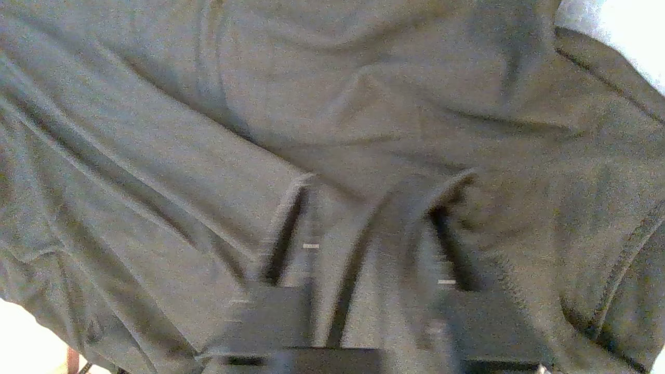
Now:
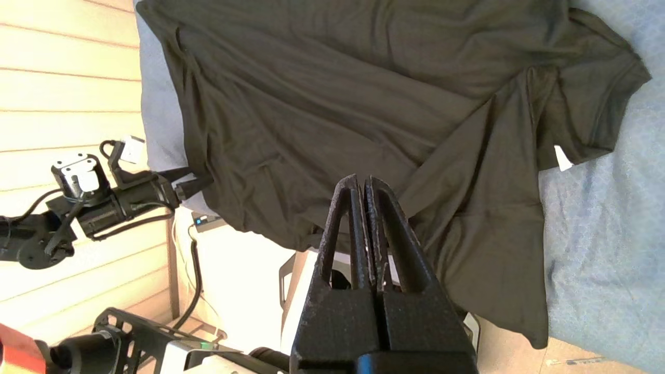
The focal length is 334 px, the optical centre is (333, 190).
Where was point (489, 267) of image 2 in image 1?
out of view
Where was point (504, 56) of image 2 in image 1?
[410, 121]
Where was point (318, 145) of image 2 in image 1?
[117, 235]
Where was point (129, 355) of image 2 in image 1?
out of view
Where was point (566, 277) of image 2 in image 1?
out of view
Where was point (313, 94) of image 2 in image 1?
[109, 149]
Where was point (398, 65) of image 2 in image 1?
[231, 115]
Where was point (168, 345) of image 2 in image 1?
out of view
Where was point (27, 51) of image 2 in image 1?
out of view
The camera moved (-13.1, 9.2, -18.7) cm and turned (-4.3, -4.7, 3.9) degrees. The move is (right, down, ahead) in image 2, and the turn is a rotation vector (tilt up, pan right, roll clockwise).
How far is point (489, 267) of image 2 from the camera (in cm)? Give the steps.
Same point in image 1: out of view, so can't triangulate
Depth by eye ≈ 40.8 cm
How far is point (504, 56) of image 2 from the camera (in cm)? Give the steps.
Same point in image 1: (410, 121)
Lens distortion: small
Corrected for the turn = (410, 121) rotated by (4.3, 4.7, -3.9) degrees = (435, 86)
Disparity in x = 435 - 504 = -69 px
Pixels from centre = 435 - 333 = 102 px
Depth = (focal length * move right - pixels from centre * move ahead) / disparity = (334 * (-13.1) - 102 * (-18.7)) / (-69) = (-4375.4 - (-1907.4)) / (-69) = -2468 / (-69) = 35.8 cm
